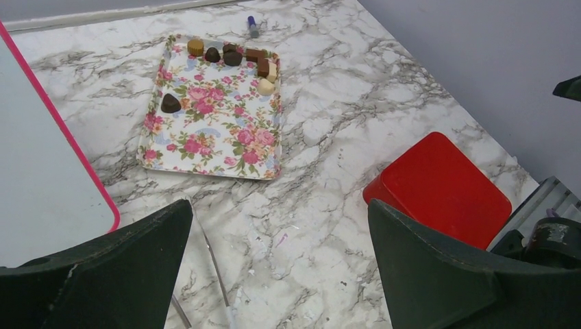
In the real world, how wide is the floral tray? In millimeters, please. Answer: 216 mm
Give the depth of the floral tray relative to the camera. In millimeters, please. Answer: 480 mm
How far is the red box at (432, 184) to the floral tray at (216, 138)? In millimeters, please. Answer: 353 mm
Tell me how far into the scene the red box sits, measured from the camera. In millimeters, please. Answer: 469 mm
